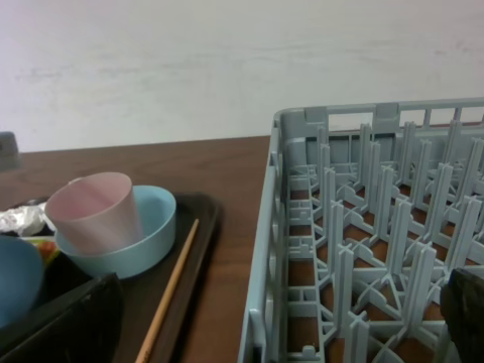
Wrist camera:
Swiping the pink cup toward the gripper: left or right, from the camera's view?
right

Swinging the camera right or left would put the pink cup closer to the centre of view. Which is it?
left

